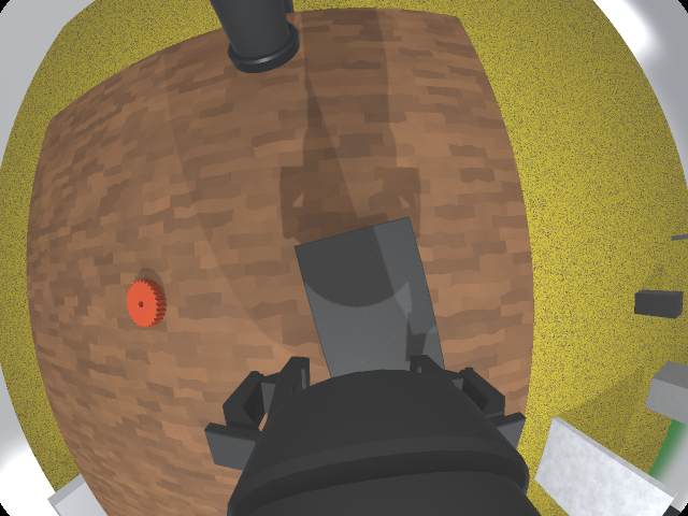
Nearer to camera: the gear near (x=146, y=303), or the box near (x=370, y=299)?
The box
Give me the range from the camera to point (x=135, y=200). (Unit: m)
Approximately 0.238 m
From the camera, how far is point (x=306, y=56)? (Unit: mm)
Approximately 247 mm
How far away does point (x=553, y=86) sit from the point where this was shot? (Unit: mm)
Approximately 1095 mm
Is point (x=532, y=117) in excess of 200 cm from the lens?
Nope
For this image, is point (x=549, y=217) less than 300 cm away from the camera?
Yep
